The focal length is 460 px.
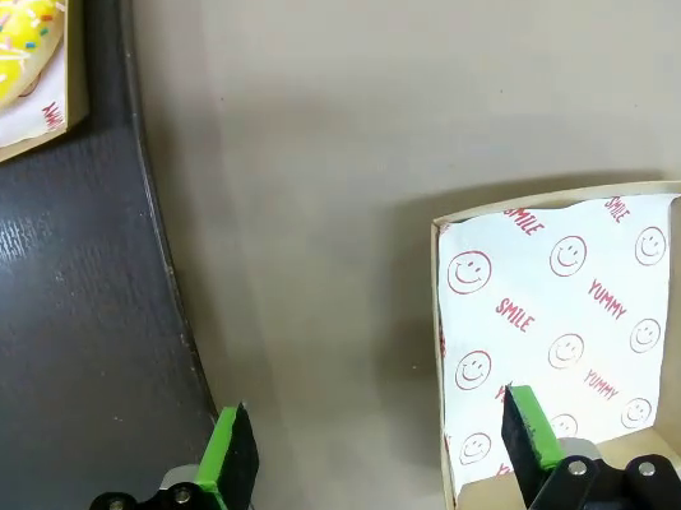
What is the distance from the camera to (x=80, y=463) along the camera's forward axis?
0.197 metres

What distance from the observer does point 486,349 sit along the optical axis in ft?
0.608

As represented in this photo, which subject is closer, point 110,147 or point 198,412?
point 110,147

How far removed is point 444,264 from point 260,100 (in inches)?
3.69

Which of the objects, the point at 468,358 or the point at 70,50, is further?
the point at 468,358

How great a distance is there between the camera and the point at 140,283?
6.88 inches

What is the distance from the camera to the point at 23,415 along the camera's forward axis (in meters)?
0.191

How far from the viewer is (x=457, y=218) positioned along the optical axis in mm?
162

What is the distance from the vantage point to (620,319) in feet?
0.602

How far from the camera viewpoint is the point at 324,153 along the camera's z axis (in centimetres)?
16.7

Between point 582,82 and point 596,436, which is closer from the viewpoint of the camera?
point 582,82

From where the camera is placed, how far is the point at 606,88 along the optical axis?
16.0cm

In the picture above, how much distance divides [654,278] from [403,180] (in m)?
0.128

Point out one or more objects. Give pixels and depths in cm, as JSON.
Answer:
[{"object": "dark tray", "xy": [50, 333], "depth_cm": 18.0}, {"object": "yellow donut", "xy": [4, 8], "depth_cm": 11.3}, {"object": "bare table", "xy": [404, 78], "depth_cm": 16.1}]

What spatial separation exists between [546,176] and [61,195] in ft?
0.646

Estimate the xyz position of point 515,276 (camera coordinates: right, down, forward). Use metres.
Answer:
(0.071, 0.008, 0.178)

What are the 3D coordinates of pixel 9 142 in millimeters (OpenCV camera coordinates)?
(-133, -45, 147)

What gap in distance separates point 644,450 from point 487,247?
5.79 inches
